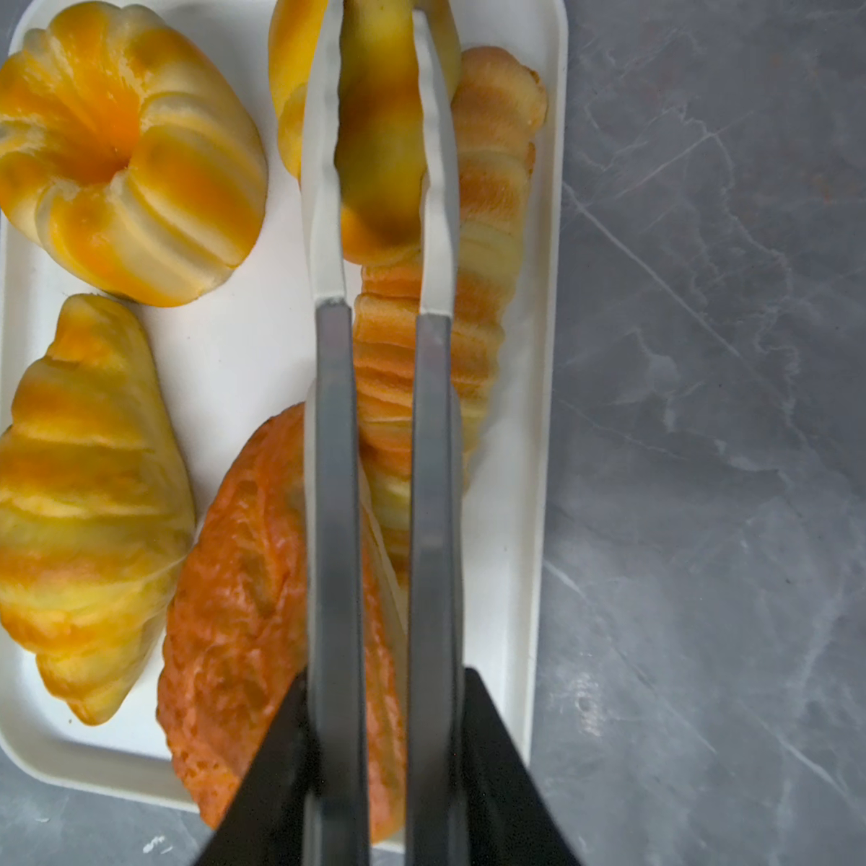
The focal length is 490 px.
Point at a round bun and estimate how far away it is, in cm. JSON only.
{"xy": [126, 149], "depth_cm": 17.1}
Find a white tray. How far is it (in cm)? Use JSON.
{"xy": [232, 344], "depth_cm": 19.8}
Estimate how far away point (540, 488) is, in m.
0.171
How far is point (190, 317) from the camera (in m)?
0.200
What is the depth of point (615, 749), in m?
0.178
